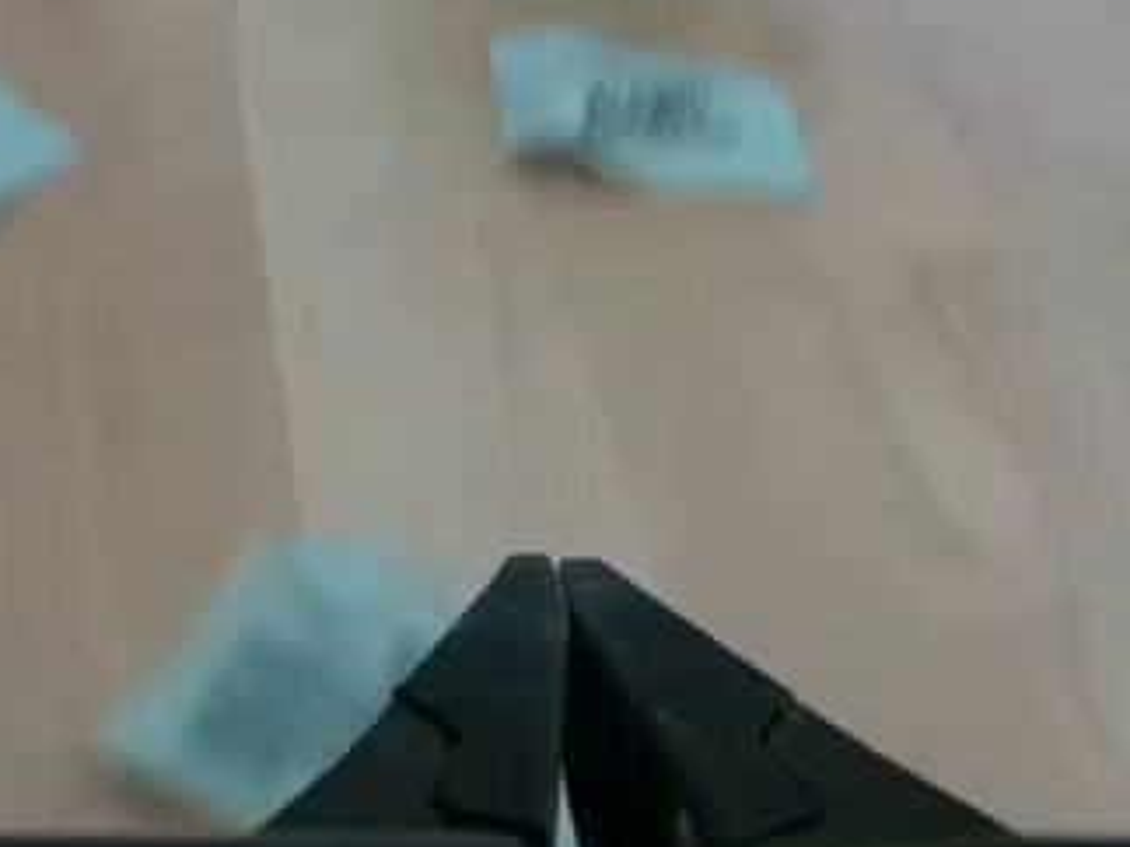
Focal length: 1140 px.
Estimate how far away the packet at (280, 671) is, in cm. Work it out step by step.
Real size ≈ 4.0 cm
Opposite edges: (172, 797), (385, 551)
Size in the image = √((385 − 172)² + (797 − 551)²) = 325 px
Depth = focal length × real size ÷ size in the image = 1140 × 4.0 ÷ 325 = 14.0 cm
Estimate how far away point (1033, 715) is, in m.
0.148
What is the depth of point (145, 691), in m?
0.131
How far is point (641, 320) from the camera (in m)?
0.181
